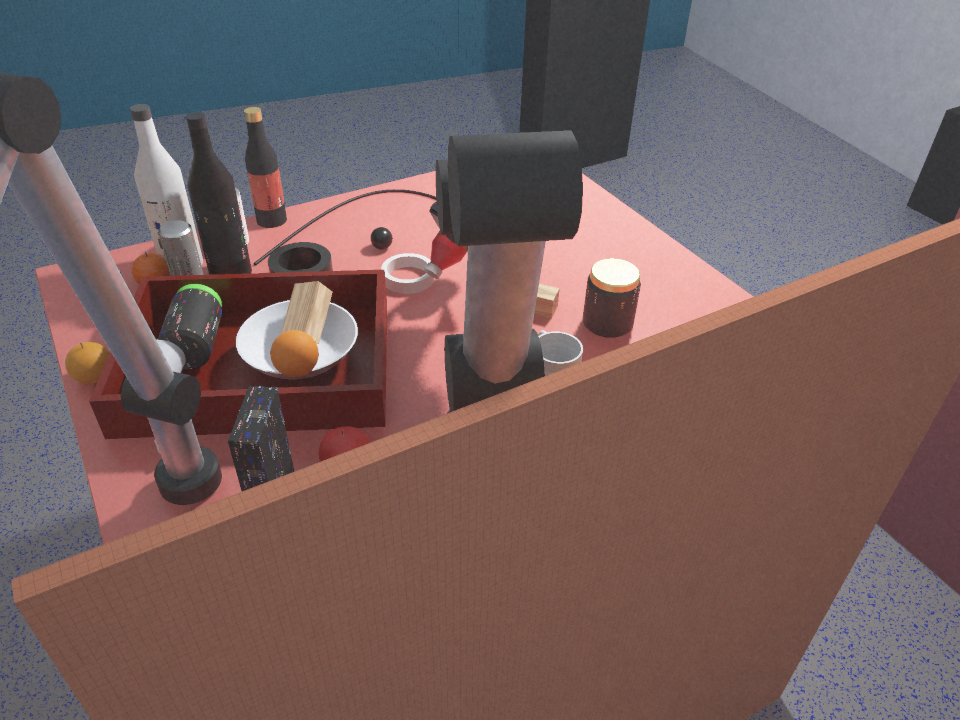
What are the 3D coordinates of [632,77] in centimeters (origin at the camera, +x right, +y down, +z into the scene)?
(67.8, -125.6, 349.8)

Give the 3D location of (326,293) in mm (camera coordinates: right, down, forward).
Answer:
(-248, -108, 1272)

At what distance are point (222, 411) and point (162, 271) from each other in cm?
40.3

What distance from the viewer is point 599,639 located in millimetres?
1029

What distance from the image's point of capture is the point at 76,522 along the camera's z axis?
2.084m

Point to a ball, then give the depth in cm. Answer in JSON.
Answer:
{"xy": [381, 238], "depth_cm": 148.9}

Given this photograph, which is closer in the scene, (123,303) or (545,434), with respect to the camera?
(545,434)

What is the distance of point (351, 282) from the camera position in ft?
4.372

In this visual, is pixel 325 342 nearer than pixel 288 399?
No

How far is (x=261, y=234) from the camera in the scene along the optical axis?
1.553m

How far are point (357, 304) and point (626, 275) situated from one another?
18.11 inches

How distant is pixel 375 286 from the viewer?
4.402ft

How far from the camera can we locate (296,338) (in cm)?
112.2

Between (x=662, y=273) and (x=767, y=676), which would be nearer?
(x=662, y=273)

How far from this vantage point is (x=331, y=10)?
13.178ft

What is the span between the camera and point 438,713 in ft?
2.996

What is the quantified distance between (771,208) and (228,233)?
2701 mm

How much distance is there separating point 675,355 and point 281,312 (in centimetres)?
77.2
